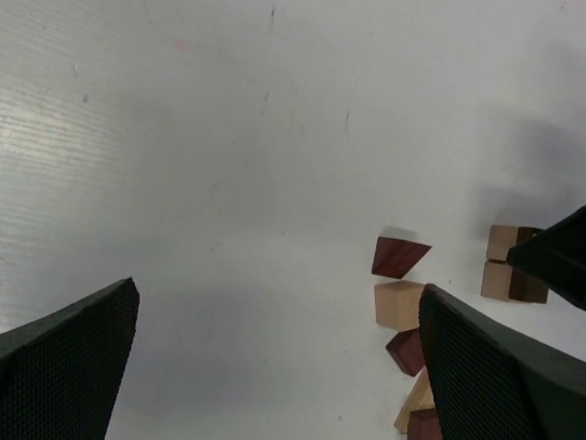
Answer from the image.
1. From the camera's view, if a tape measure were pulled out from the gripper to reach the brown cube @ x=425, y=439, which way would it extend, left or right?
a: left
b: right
b: right
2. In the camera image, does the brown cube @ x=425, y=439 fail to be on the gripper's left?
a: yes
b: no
a: yes
